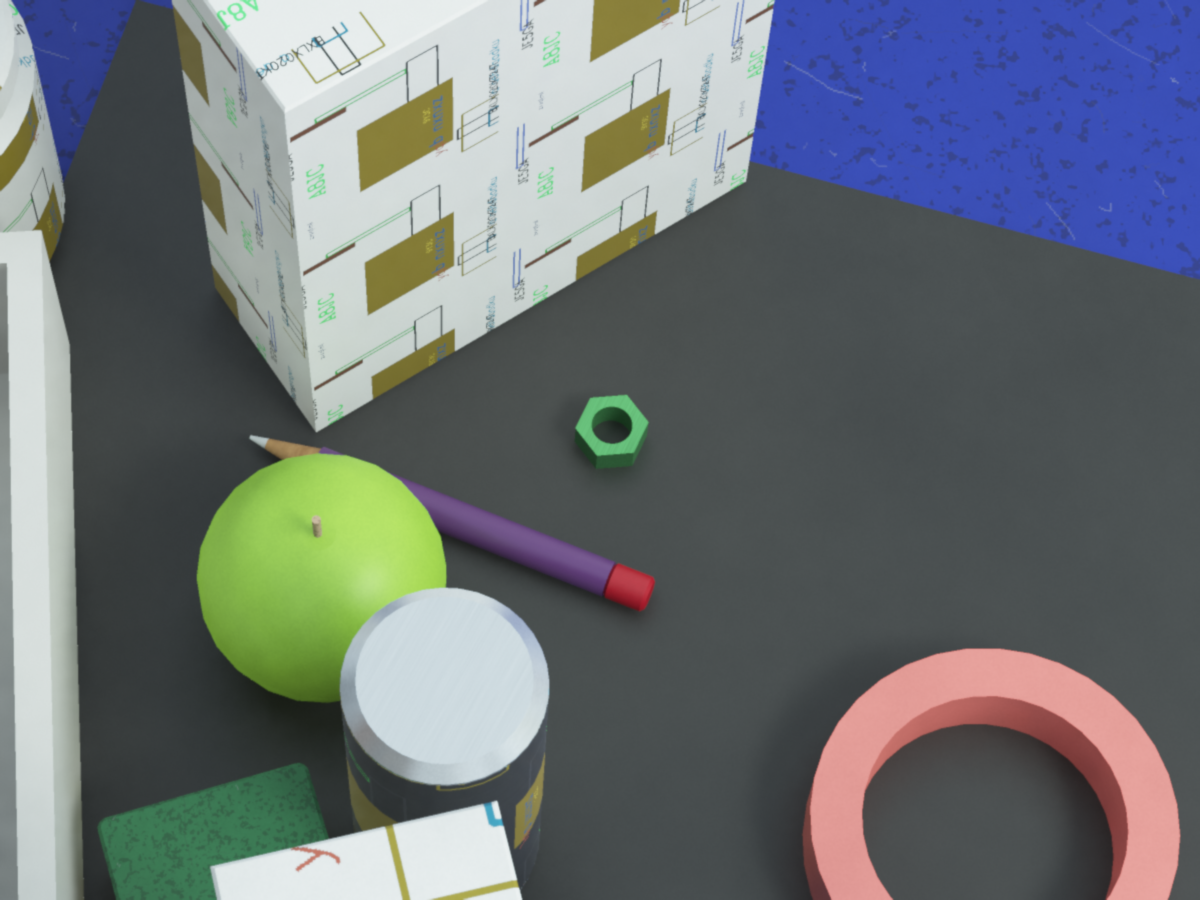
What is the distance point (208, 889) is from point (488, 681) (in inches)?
4.84

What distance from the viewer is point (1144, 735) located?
963 mm

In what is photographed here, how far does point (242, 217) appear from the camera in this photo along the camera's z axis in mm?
949

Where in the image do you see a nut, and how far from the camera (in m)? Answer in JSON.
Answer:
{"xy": [611, 412], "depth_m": 1.018}

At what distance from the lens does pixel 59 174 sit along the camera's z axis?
102.8cm

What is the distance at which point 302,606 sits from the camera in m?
0.930

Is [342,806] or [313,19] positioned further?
[342,806]

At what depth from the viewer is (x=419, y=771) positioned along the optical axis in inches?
32.95

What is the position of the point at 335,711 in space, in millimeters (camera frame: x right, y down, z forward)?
(-78, 77, 982)

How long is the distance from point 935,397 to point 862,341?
29 mm

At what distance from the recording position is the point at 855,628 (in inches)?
39.32

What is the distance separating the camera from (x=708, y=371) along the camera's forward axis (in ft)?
3.385

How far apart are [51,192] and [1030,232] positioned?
0.305m

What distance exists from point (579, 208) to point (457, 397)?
0.072 metres

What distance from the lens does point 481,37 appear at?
871 mm

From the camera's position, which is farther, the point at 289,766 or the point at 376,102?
the point at 289,766

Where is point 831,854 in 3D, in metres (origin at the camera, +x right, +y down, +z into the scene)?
(0.065, 0.114, 0.945)

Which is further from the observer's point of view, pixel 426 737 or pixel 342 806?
pixel 342 806
